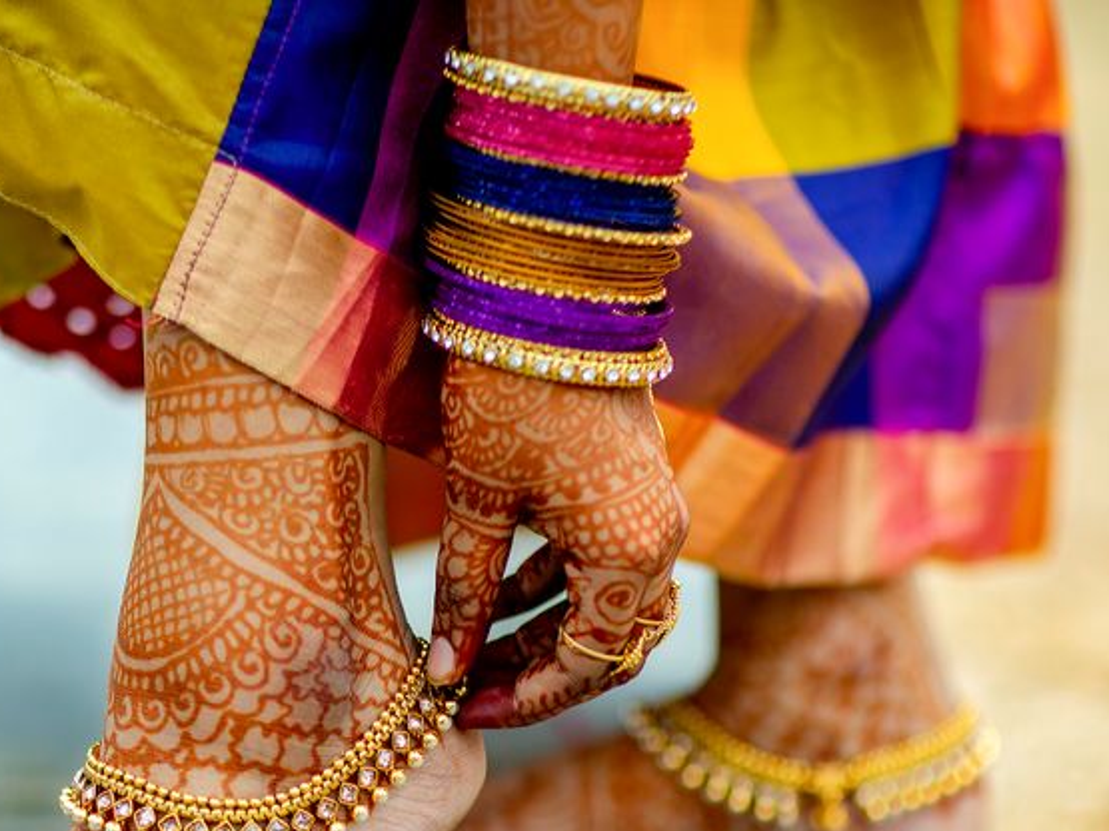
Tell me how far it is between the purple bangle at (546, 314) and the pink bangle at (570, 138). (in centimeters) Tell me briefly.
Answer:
4.8 cm or so.
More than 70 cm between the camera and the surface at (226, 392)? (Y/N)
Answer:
Y
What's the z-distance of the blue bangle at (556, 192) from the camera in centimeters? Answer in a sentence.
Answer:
I'd estimate 91.0 cm.
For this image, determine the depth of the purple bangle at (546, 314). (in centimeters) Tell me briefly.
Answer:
Maybe 91.8 cm.
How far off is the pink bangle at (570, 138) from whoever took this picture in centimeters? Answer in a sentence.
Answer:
The camera is 90.7 cm from the pink bangle at (570, 138).
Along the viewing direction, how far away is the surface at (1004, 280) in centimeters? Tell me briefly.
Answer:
About 112.7 cm.
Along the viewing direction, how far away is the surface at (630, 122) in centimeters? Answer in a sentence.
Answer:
The depth is 91.1 cm.
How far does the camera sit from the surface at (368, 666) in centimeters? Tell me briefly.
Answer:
Approximately 97.4 cm.
